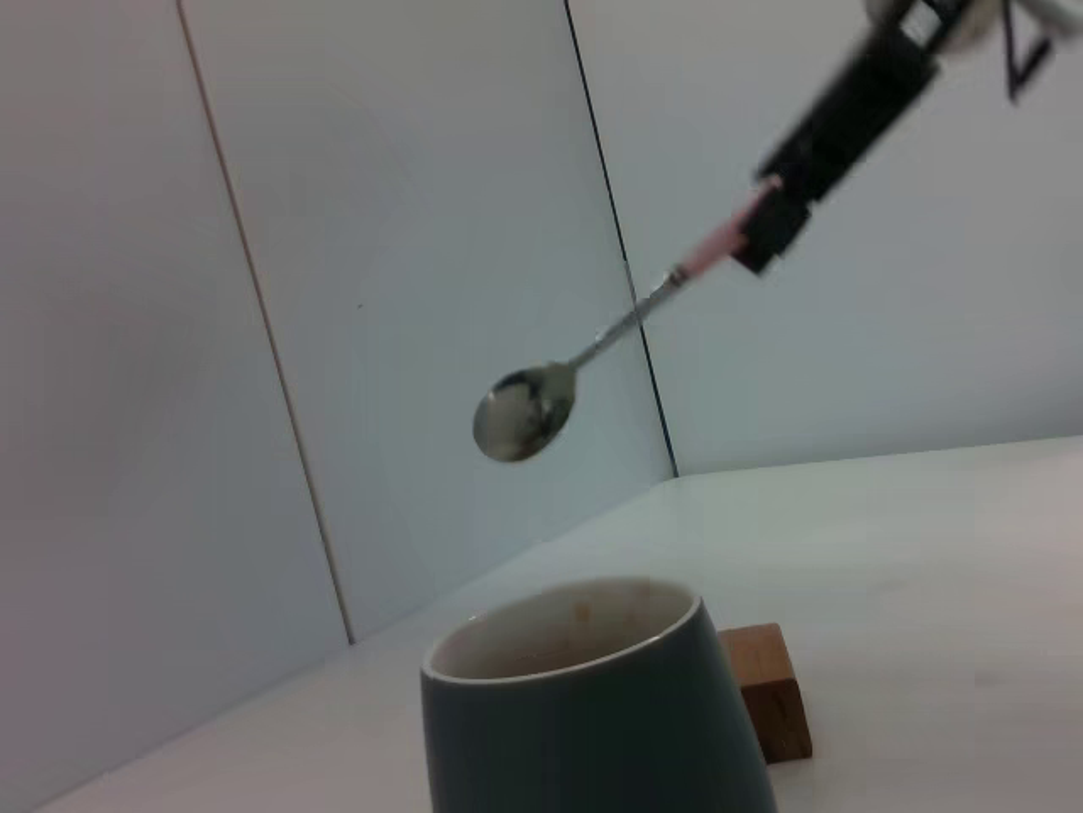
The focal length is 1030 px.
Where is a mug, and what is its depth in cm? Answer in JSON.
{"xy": [588, 695], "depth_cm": 24.6}
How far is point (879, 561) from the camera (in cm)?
57.9
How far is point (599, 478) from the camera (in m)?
0.924
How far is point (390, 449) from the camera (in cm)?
73.9
